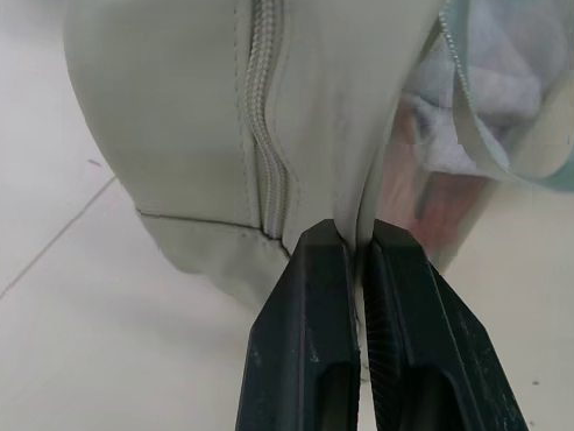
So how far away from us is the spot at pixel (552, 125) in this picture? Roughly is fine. Close to 21 cm.
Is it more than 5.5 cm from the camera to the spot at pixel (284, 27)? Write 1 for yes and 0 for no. 1
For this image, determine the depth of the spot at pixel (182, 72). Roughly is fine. Roughly 11 cm from the viewpoint.
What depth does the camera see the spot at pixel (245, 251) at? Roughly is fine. Roughly 15 cm from the viewpoint.
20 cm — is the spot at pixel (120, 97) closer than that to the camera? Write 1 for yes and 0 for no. 1
